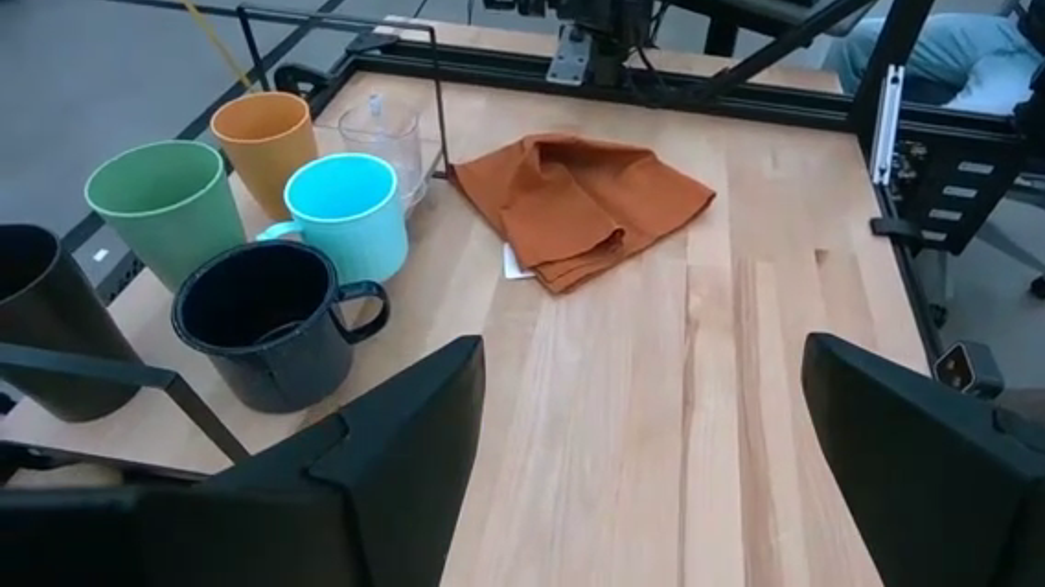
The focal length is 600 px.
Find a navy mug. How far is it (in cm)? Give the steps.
Location: (254, 317)
Edges: (222, 255), (345, 377)
Apparent size = √((345 − 222)² + (377 − 255)²) = 173 px
Physical size ≈ 12.2 cm
Distance from the camera = focal length × physical size ÷ apparent size = 600 × 12.2 ÷ 173 = 42.3 cm
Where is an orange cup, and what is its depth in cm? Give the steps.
Location: (264, 127)
Edges: (238, 172), (312, 130)
Apparent size = √((312 − 238)² + (172 − 130)²) = 85 px
Physical size ≈ 7.2 cm
Distance from the camera = focal length × physical size ÷ apparent size = 600 × 7.2 ÷ 85 = 50.8 cm
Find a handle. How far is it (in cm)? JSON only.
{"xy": [365, 289], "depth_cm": 43.5}
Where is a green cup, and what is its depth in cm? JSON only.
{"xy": [157, 190], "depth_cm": 45.3}
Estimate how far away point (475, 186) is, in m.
0.685
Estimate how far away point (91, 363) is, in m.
0.295
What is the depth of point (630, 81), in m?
0.857
